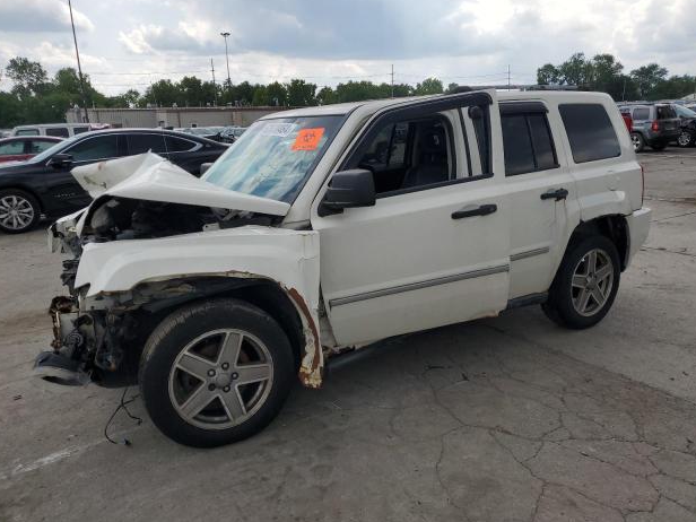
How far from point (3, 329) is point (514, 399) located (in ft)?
14.9

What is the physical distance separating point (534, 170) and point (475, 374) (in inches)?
59.9

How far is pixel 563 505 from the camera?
258 cm

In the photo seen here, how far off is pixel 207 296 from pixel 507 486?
1.82 m

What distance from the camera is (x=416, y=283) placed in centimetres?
348

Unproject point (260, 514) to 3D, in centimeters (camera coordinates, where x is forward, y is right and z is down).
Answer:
(261, -41, 119)

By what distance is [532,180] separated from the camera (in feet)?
12.9

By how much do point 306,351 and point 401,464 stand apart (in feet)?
2.57

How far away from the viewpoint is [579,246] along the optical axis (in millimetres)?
4318

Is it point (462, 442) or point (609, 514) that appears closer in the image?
point (609, 514)

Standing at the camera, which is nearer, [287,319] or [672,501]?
[672,501]

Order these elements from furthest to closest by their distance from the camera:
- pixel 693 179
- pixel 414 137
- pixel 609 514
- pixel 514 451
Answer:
1. pixel 693 179
2. pixel 414 137
3. pixel 514 451
4. pixel 609 514

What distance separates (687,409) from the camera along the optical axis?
11.1ft

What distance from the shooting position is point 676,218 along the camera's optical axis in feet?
30.0

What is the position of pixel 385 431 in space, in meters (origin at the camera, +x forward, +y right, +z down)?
(3.25, 0.22, 0.99)

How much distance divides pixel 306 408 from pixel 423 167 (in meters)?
1.81

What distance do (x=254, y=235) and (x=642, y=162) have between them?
18559 millimetres

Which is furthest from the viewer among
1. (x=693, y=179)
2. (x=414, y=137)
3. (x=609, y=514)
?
(x=693, y=179)

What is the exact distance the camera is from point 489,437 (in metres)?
3.15

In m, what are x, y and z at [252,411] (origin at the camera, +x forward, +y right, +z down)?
(3.17, -0.54, 0.86)

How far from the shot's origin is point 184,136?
10585 millimetres

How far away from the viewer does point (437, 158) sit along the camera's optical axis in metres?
3.81

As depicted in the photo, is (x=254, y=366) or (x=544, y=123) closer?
(x=254, y=366)
